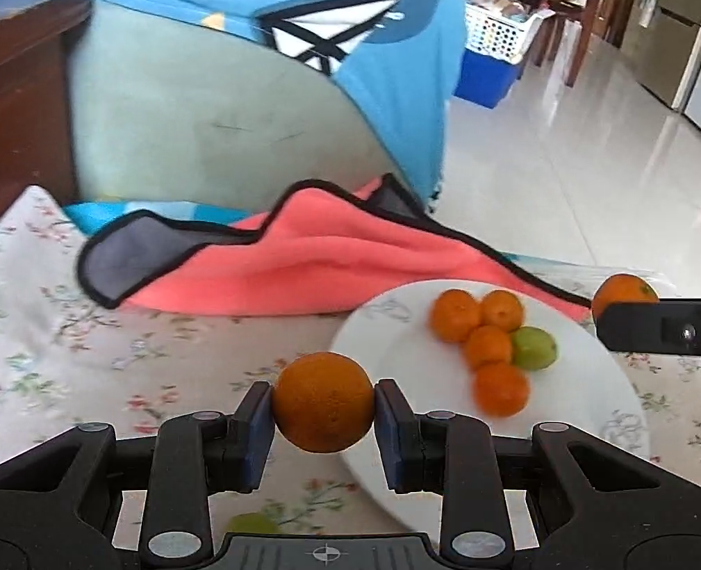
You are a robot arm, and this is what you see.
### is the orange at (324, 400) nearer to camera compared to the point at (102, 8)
yes

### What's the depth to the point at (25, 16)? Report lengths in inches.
9.6

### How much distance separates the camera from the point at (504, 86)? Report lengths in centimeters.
170.3

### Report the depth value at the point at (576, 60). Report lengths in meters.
2.190

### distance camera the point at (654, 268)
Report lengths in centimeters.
113.1

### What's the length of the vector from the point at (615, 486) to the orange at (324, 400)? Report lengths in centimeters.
7.8

